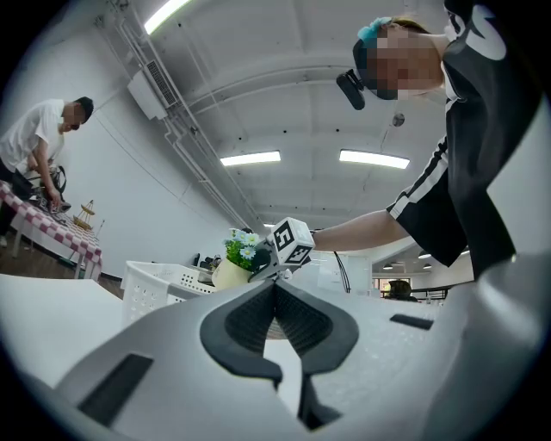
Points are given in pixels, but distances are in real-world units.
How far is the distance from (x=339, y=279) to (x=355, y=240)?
201.42 inches

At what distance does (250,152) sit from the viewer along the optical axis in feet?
9.782

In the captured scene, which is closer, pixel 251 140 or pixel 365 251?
pixel 251 140

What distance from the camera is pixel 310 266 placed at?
15.792 ft

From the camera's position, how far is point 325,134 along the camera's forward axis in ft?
7.267

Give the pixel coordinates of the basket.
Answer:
(158, 285)

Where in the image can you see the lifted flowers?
(241, 247)

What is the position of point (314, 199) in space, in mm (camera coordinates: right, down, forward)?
(1336, -635, 4222)

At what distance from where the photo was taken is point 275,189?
417.8cm

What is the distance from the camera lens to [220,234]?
4.301 m

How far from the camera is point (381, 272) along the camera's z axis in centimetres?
561.1

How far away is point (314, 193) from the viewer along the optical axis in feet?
12.985

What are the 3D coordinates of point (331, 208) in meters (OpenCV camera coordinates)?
(2.063, -0.373, 4.461)

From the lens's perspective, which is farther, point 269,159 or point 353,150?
point 269,159

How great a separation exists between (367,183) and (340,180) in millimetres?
756

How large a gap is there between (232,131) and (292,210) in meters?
3.477

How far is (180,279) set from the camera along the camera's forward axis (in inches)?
14.83

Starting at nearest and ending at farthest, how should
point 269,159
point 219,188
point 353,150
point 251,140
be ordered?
point 353,150, point 269,159, point 251,140, point 219,188

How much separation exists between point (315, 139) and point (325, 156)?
0.495 m
